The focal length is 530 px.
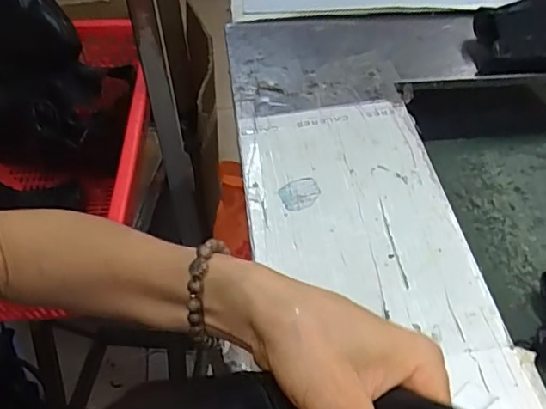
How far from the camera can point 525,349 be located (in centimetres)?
47.6

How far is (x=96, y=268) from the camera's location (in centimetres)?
32.2

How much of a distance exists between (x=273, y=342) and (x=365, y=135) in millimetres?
510

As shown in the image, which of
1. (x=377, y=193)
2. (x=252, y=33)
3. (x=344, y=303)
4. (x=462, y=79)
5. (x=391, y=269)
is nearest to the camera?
(x=344, y=303)

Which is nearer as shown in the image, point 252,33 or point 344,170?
point 344,170

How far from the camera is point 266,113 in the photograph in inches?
29.82

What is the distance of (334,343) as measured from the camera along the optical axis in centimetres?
23.3

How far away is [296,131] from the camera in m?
0.724

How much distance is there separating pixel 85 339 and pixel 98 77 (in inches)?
24.11

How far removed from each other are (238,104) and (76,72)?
232 millimetres

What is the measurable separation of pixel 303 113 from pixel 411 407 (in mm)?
568

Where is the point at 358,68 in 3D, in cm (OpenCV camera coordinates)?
(13.0, -20.3, 81.8)

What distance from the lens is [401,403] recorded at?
0.223 meters

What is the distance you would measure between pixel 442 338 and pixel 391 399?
0.281m

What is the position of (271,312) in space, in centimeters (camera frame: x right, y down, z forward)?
(0.0, 5.1, 24.4)

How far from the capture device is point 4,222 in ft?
1.187

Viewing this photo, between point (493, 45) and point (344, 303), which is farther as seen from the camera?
point (493, 45)

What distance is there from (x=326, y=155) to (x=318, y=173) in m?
0.034

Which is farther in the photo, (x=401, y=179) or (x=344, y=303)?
(x=401, y=179)

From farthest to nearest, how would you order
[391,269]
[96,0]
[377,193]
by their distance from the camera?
[96,0]
[377,193]
[391,269]

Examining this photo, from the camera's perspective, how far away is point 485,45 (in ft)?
2.717

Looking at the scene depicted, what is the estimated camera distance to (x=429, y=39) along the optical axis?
2.871ft

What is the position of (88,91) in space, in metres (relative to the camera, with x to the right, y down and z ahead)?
(-0.260, -0.157, 0.787)
